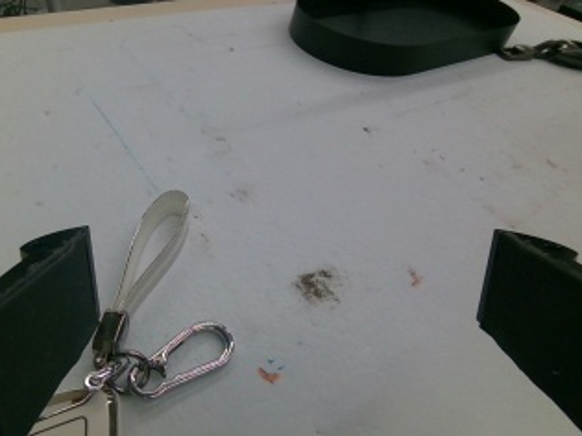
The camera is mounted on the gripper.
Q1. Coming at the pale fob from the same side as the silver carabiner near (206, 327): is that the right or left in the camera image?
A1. right

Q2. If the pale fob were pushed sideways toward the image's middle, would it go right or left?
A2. right

